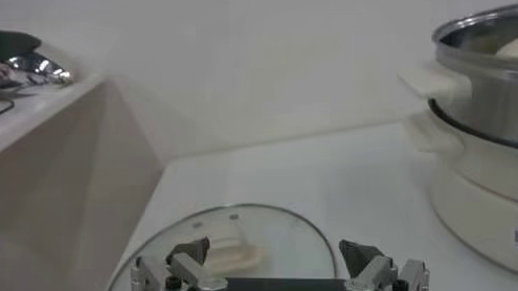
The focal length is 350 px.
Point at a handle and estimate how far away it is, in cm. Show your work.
Pixel: (433, 82)
Endpoints: (400, 80), (469, 80)
Size in the image = 469 - 400 = 69 px
Real size ≈ 6.3 cm
Depth = focal length * real size / size in the image = 350 * 6.3 / 69 = 32.0 cm
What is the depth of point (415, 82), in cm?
33.2
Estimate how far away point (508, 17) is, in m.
0.42
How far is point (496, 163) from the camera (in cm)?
30.8
